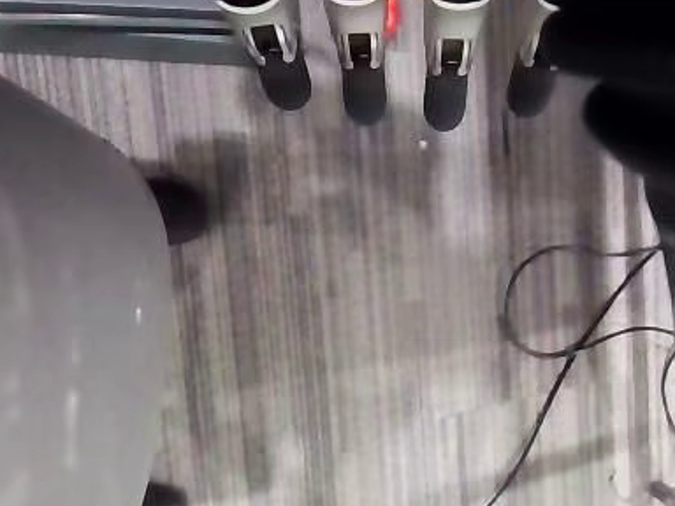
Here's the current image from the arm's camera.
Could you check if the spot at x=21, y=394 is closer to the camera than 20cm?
Yes

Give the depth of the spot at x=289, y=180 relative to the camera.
It's about 61.9cm away.

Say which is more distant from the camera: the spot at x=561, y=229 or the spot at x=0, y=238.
The spot at x=561, y=229 is further.

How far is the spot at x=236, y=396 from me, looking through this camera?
63.1cm from the camera.

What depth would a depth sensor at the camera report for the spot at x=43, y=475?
Its depth is about 17.4cm.

